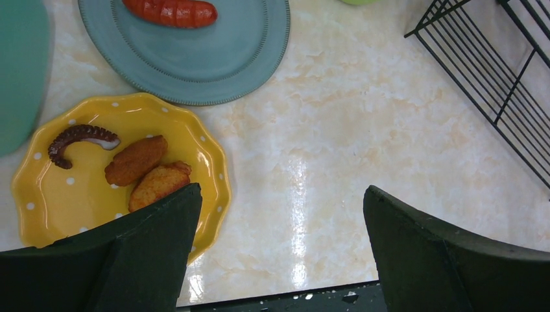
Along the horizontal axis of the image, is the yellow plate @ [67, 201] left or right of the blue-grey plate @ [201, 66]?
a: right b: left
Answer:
b
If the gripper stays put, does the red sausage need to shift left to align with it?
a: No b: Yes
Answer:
a
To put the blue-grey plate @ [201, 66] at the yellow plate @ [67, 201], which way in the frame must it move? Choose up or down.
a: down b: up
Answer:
a
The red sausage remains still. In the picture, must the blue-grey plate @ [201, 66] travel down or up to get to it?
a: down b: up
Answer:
b
